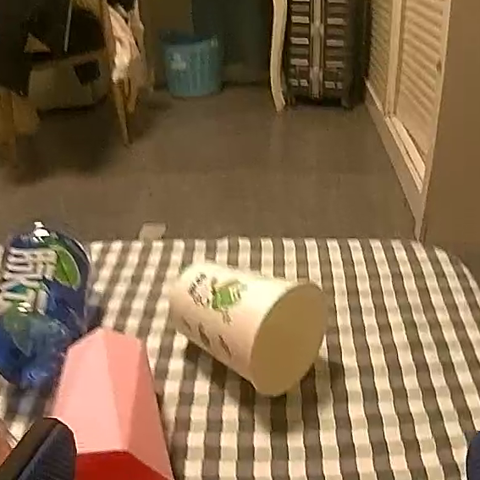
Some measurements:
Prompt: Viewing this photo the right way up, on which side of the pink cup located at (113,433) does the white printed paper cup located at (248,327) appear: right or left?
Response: Right

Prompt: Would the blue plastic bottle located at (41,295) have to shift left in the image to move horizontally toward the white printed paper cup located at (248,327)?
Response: No

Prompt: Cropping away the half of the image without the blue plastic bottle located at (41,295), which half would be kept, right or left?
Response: Left

